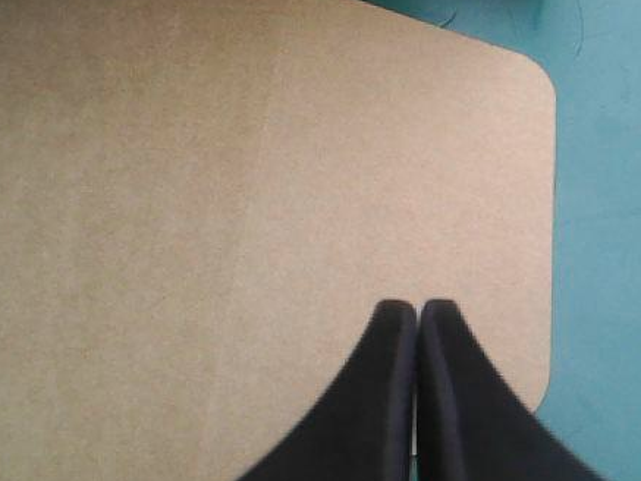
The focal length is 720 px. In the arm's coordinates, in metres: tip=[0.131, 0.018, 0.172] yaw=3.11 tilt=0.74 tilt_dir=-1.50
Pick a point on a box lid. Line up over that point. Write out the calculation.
Box lid: pixel (159, 166)
Spot straight below the gripper: (437, 391)
Offset right in the picture ≈ -0.094 m
Offset up in the picture ≈ 0.071 m
Picture right, in the arm's axes = (cos(yaw), sin(yaw)) = (cos(3.11), sin(3.11)) = (-1.000, 0.032)
Picture up, in the arm's axes = (-sin(yaw), cos(yaw)) = (-0.032, -1.000)
Move = offset right × picture right + offset up × picture up = -0.094 × (-1.000, 0.032) + 0.071 × (-0.032, -1.000) = (0.092, -0.074) m
Target = tip + move = (0.131, 0.018) + (0.092, -0.074) = (0.223, -0.056) m
Length of the move = √(0.092² + (-0.074)²) = 0.118 m
Lined up before the move (within 0.02 m)? 0.118 ≥ 0.02, so no
